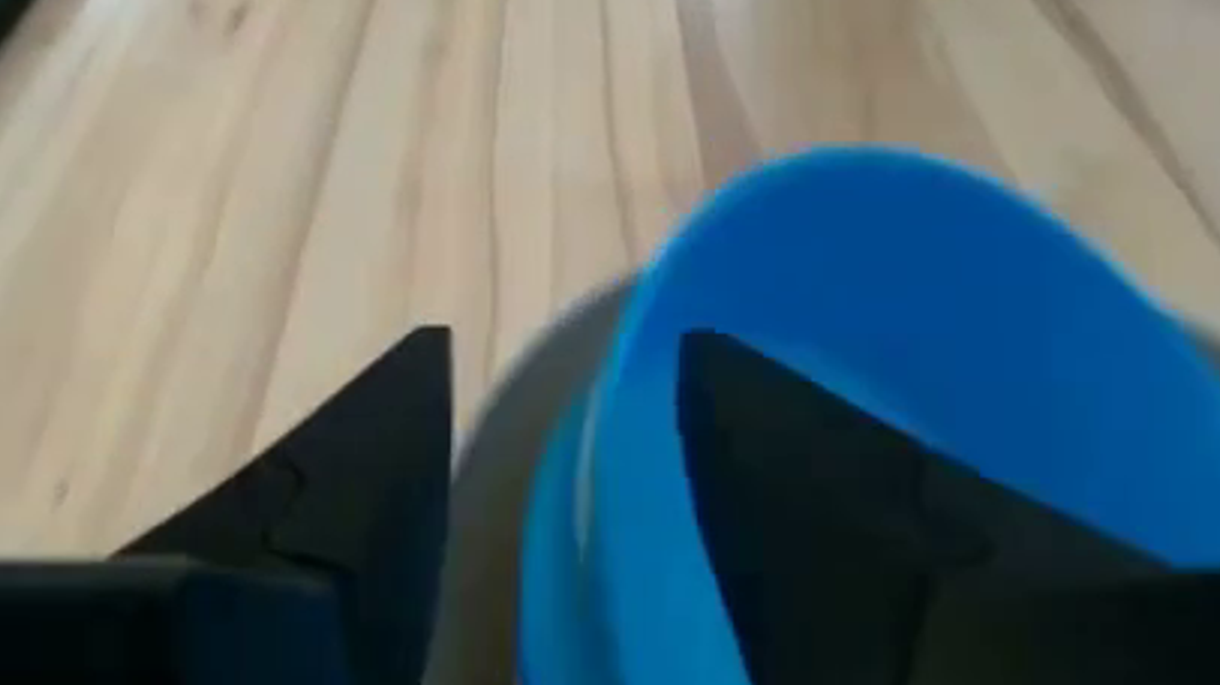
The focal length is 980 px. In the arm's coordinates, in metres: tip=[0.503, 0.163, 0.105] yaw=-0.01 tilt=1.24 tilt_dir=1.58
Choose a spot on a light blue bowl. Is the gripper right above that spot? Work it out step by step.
Light blue bowl: at (857, 259)
Spot straight below the gripper: (572, 563)
Offset right in the picture ≈ 0.053 m
Offset up in the picture ≈ 0.053 m
Picture right, in the arm's axes = (cos(yaw), sin(yaw)) = (cos(-0.01), sin(-0.01)) = (1.000, -0.010)
Picture up, in the arm's axes = (-sin(yaw), cos(yaw)) = (0.010, 1.000)
Move = offset right × picture right + offset up × picture up = 0.053 × (1.000, -0.010) + 0.053 × (0.010, 1.000) = (0.054, 0.052) m
New position = tip + move = (0.503, 0.163) + (0.054, 0.052) = (0.557, 0.215) m
Distance to move = √(0.054² + 0.052²) = 0.075 m
Lined up (within 0.02 m)? 0.075 ≥ 0.02, so no
